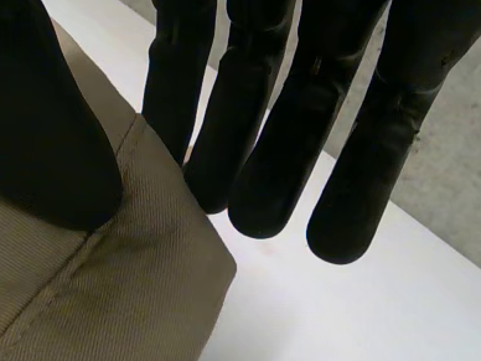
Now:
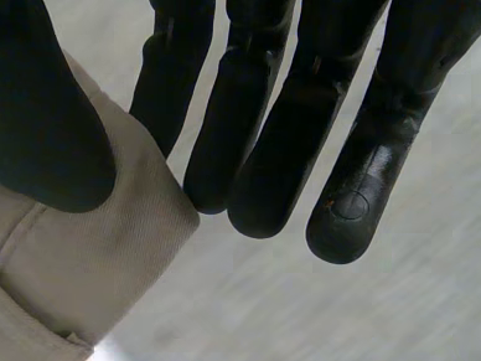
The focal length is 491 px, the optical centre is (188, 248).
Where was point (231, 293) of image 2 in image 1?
out of view
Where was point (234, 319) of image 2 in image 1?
out of view
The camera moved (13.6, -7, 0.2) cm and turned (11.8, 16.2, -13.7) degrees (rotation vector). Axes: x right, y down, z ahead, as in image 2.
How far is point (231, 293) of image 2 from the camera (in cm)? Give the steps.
Same point in image 1: out of view, so can't triangulate
Estimated depth ~ 62.5 cm
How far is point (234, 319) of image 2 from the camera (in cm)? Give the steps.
Same point in image 1: out of view, so can't triangulate
Estimated depth ~ 62.3 cm
